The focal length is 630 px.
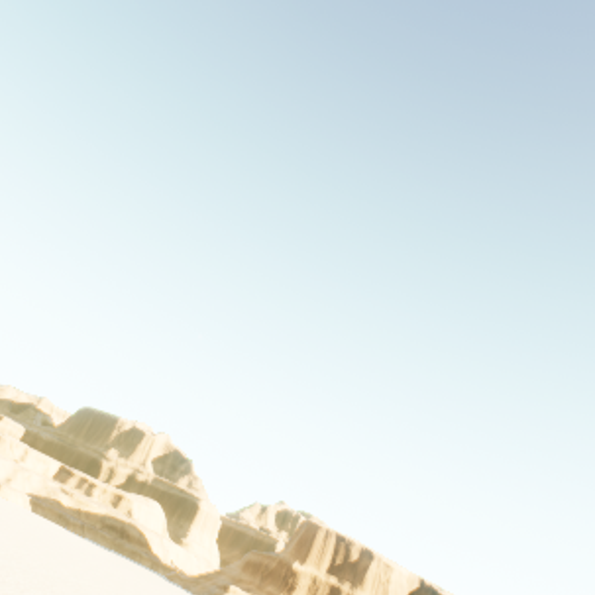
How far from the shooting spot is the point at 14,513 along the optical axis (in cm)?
7033

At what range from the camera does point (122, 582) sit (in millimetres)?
46346

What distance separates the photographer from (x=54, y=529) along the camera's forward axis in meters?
75.3

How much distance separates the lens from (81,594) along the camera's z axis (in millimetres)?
26861

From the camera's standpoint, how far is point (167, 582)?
8042 centimetres
